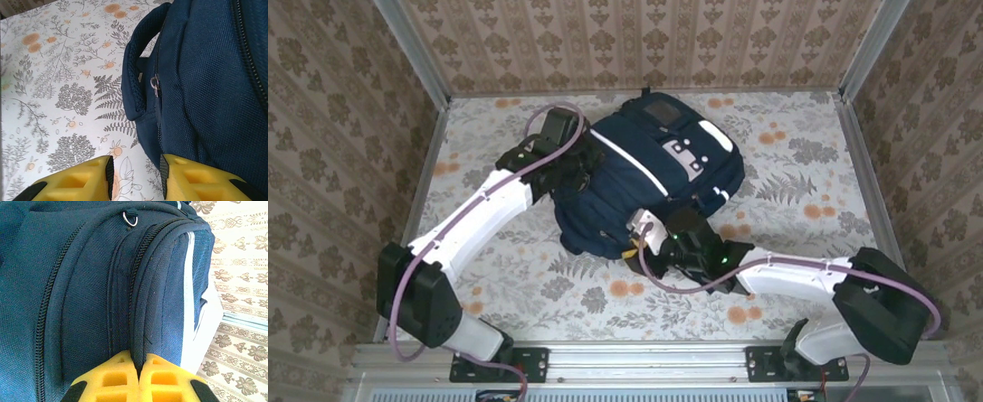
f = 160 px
**Question:** Guess how far the student bag at pixel (209, 83) is from the lens. Report lengths in inches. Leave out the unit.
**Answer:** 3.2

**Question:** Horizontal and vertical move so the jaws point at the student bag at pixel (209, 83) in inches?
**Answer:** 1.4 right, 1.8 up

